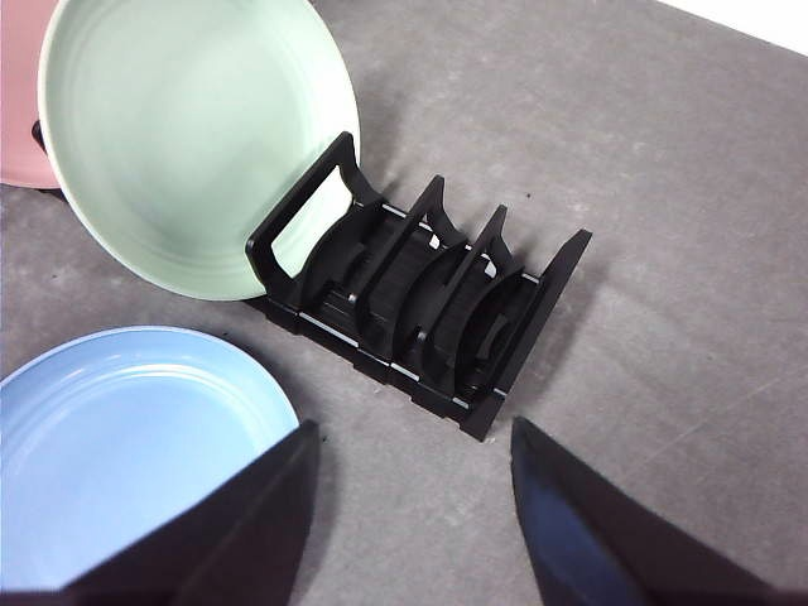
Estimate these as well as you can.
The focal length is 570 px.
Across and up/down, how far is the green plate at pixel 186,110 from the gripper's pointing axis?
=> left 133 mm, up 55 mm
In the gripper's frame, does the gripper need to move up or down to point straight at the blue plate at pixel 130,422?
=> down
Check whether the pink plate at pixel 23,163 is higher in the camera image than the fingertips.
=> yes
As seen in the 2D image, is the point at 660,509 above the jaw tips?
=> no
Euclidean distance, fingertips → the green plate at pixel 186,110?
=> 286 mm
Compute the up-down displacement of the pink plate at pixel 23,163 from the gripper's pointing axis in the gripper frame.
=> up 21 mm
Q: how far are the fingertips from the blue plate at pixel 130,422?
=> 272 mm
